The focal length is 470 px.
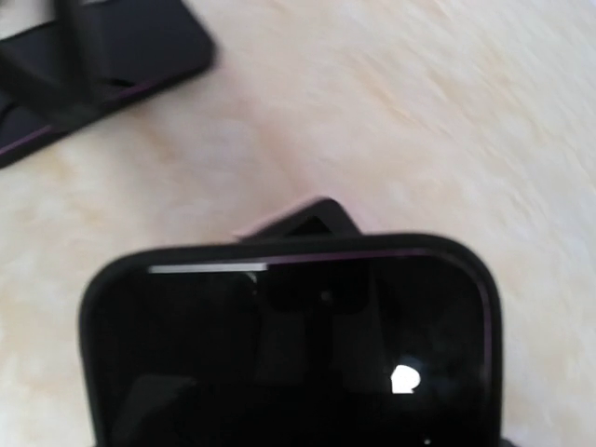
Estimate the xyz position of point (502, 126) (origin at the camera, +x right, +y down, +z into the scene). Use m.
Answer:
(0.149, -0.070, 0.318)

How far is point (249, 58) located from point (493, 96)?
180mm

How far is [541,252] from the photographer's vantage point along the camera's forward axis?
11.23 inches

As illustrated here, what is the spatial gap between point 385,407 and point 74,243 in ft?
0.614

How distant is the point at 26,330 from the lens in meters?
0.198

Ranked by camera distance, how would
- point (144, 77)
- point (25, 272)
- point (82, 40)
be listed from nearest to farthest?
point (82, 40), point (25, 272), point (144, 77)

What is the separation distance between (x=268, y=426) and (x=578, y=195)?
322mm

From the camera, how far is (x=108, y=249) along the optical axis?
22.2 cm

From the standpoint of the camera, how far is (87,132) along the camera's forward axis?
24.1cm

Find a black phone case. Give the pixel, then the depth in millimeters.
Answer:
[289,345], 79 millimeters

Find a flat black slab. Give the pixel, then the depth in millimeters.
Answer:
[105, 55], 247 millimeters

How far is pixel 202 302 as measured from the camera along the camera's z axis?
7.9cm

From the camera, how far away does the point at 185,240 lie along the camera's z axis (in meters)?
0.233

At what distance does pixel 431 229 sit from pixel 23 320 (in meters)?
0.221

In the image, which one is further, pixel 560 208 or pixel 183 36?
pixel 560 208

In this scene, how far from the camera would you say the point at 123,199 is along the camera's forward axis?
233mm

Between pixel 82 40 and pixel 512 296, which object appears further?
pixel 512 296

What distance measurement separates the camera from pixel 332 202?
24.8 centimetres

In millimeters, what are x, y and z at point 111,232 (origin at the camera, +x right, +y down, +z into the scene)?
(-90, 4, 225)
